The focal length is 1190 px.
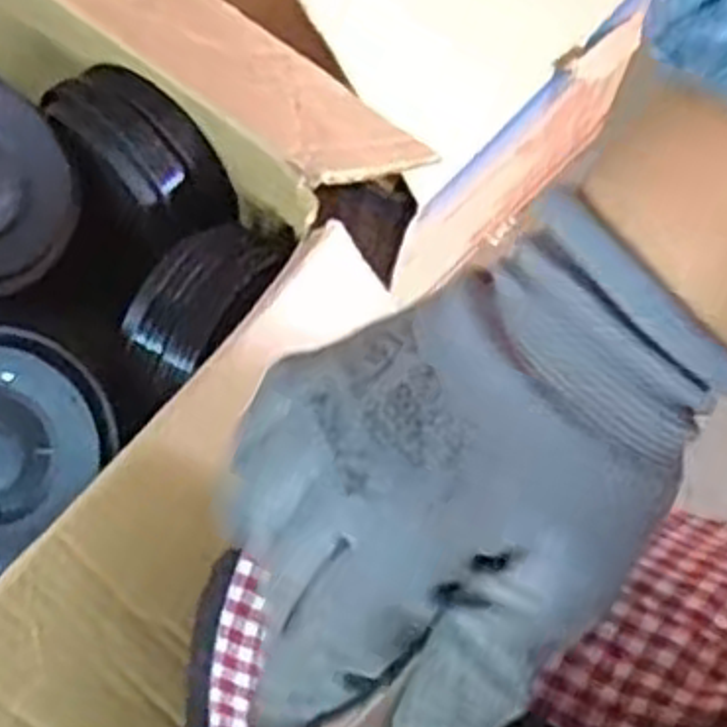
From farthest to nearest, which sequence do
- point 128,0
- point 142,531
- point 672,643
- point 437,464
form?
point 128,0 → point 142,531 → point 672,643 → point 437,464

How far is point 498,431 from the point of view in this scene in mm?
264

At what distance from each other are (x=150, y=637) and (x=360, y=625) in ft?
1.06

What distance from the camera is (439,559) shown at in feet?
0.88

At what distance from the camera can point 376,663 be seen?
10.86 inches

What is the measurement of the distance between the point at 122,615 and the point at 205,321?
16.6 centimetres

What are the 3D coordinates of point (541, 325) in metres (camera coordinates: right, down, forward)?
(0.041, -0.009, 0.276)

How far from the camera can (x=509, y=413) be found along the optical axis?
266 millimetres

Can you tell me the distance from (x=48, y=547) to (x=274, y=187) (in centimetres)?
23.8

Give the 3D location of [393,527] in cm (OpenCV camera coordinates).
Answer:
(0.7, 3.7, 26.6)

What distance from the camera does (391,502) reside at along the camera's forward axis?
265 mm

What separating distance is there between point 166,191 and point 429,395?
0.42m

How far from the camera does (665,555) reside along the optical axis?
0.44 m

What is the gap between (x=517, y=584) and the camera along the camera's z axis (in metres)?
0.27

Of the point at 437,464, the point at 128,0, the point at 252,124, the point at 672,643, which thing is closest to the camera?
the point at 437,464

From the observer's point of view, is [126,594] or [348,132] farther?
[348,132]

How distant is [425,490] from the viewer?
263 millimetres

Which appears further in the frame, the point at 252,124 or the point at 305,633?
the point at 252,124

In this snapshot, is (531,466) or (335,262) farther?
(335,262)

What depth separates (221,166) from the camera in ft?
2.19

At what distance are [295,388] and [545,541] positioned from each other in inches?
3.11

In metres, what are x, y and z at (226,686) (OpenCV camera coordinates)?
(-0.050, 0.120, 0.434)

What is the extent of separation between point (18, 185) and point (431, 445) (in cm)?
43.9
